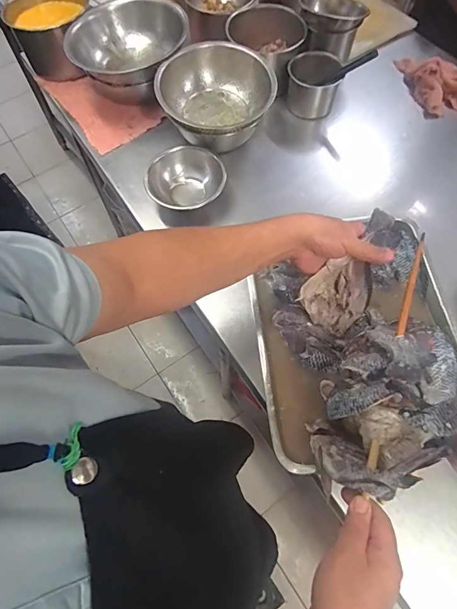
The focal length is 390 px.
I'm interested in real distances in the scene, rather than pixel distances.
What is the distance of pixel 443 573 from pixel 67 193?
178.0 cm

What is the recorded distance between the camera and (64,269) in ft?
1.005

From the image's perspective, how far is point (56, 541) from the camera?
7.95 inches

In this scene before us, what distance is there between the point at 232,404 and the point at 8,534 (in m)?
1.226

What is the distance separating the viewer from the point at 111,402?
0.917 feet

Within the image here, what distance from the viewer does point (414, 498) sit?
0.530m

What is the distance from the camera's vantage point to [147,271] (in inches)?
16.41

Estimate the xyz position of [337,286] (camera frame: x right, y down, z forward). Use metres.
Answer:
(0.164, -0.027, 0.583)

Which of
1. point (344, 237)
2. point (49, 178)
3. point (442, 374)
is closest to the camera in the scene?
point (344, 237)

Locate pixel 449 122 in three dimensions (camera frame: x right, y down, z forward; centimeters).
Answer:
(48.0, -39.7, 83.7)

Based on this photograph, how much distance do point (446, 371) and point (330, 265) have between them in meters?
0.226

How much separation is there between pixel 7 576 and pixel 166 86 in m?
0.809

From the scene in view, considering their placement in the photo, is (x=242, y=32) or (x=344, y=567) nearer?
(x=344, y=567)

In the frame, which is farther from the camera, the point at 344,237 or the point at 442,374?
the point at 442,374

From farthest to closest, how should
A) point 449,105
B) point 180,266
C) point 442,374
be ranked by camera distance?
point 449,105, point 442,374, point 180,266

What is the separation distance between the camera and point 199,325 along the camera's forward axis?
4.707 feet

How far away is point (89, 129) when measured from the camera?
0.843m

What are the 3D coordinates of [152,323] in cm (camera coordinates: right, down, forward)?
(-28.3, 7.0, 143.6)

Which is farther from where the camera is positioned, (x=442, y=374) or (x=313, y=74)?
(x=313, y=74)

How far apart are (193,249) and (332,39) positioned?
67.4cm

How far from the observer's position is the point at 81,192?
1.716m

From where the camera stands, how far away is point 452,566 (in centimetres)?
52.1

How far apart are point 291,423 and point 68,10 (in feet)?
3.466
